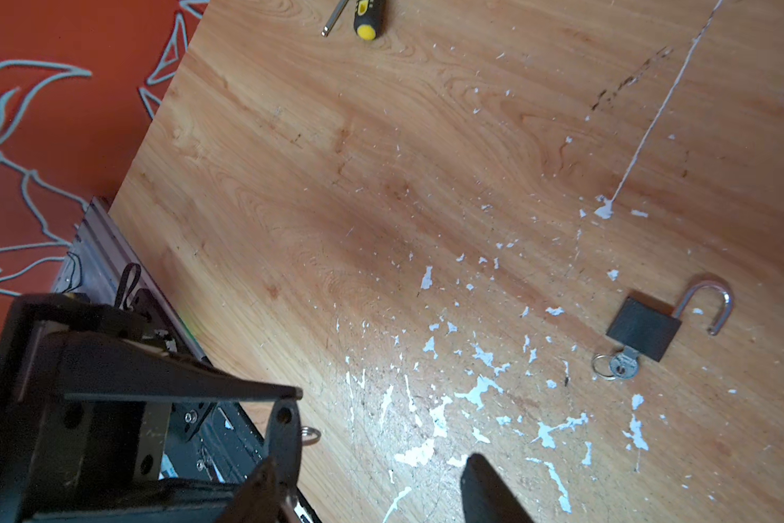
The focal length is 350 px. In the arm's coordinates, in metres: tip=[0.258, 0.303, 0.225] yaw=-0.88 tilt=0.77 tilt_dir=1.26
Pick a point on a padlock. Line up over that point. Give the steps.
Padlock: pixel (643, 329)
Going straight down, the gripper lands at: (493, 379)
Gap right in the picture ≈ 0.097 m
Gap up in the picture ≈ 0.036 m
Picture right, in the arm's axes = (cos(yaw), sin(yaw)) = (cos(-0.88), sin(-0.88)) = (0.637, -0.771)
Picture up, in the arm's axes = (-sin(yaw), cos(yaw)) = (0.771, 0.637)
Move = gap right · picture right + gap up · picture up = 0.097 · (0.637, -0.771) + 0.036 · (0.771, 0.637) = (0.090, -0.052) m
New position = tip + move = (0.258, 0.303) + (0.090, -0.052) = (0.348, 0.251) m
Length of the move = √(0.090² + (-0.052)²) = 0.104 m
Already lined up (within 0.02 m)? 0.104 ≥ 0.02, so no
